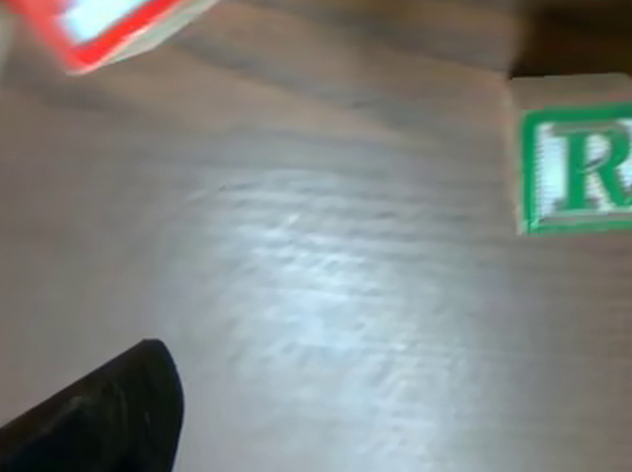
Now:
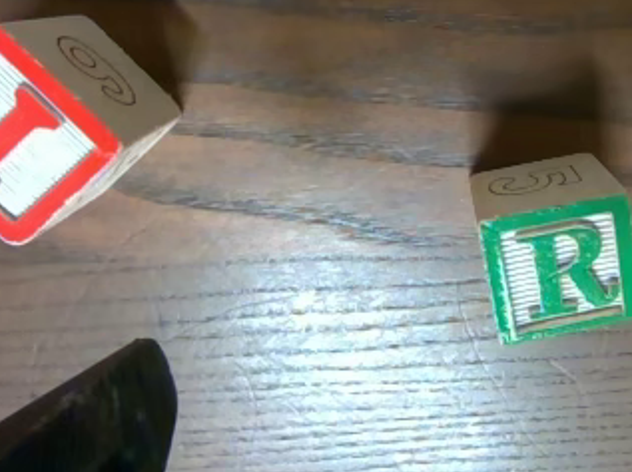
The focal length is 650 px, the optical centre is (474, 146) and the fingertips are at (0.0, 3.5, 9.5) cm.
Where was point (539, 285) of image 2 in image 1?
[566, 181]
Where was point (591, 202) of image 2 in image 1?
[628, 105]
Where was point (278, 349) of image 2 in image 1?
[298, 226]
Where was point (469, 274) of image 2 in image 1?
[490, 176]
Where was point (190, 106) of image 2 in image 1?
out of view
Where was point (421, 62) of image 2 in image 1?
out of view
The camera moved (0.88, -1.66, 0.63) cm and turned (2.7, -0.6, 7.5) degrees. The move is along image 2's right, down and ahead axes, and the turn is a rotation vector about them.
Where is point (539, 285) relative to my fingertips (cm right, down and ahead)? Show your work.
In image 1: (566, 181)
Lens distortion: small
With the camera's turn undone = (566, 181) rotated by (-2.7, 0.6, -7.5) degrees = (579, 199)
Shift in y = 199 - 285 = -86 px
Pixels from centre = 199 - 146 = 53 px
Depth = (focal length * move down - pixels from centre * move ahead) / shift = (650 * (-1.66) - 53 * 0.63) / (-86) = (-1079 - 33.39) / (-86) = -1112.39 / (-86) = 12.9 cm
Right of the camera = (x - centre x) * depth / focal length = (539 - 474) * 12.9 / 650 = 1.3 cm
Down from the camera = (y - centre y) * depth / focal length = (285 - 146) * 12.9 / 650 = 2.8 cm
Offset = (right, down, depth) - fingertips = (1.3, 2.8, 12.9) - (0.0, 3.5, 9.5) = (1.3, -0.7, 3.4) cm
Would closing now pinch that exact spot? no
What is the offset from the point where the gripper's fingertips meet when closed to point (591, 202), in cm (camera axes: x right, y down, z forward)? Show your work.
In image 1: (628, 105)
Lens distortion: small
With the camera's turn undone = (628, 105) rotated by (-2.7, 0.6, -7.5) degrees = (630, 115)
Shift in y = 115 - 202 = -87 px
Pixels from centre = 115 - 146 = -31 px
Depth = (focal length * move down - pixels from centre * move ahead) / shift = (650 * (-1.66) - (-31) * 0.63) / (-87) = (-1079 - (-19.53)) / (-87) = -1059.47 / (-87) = 12.2 cm
Right of the camera = (x - centre x) * depth / focal length = (591 - 474) * 12.2 / 650 = 2.2 cm
Down from the camera = (y - centre y) * depth / focal length = (202 - 146) * 12.2 / 650 = 1.1 cm
Offset = (right, down, depth) - fingertips = (2.2, 1.1, 12.2) - (0.0, 3.5, 9.5) = (2.2, -2.4, 2.7) cm
Would closing now pinch that exact spot? no
